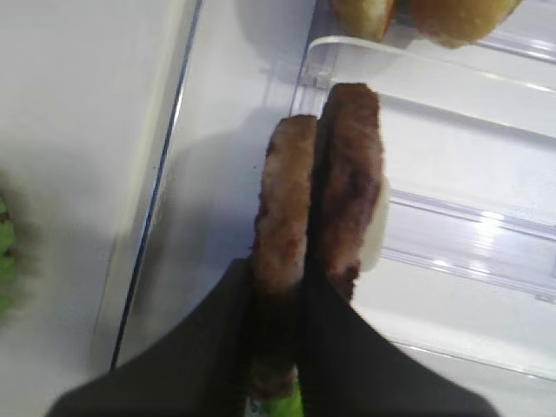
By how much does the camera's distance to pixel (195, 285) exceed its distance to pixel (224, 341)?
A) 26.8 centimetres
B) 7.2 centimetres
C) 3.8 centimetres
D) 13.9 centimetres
D) 13.9 centimetres
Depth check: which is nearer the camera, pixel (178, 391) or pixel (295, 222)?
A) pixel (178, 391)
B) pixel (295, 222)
A) pixel (178, 391)
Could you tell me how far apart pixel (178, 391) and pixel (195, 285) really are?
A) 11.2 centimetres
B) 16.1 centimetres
B) 16.1 centimetres
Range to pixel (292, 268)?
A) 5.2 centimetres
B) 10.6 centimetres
B) 10.6 centimetres
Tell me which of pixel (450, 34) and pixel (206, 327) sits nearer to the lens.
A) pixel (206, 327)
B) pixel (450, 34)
A) pixel (206, 327)
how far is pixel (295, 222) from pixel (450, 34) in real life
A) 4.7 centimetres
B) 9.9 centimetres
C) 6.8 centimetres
B) 9.9 centimetres
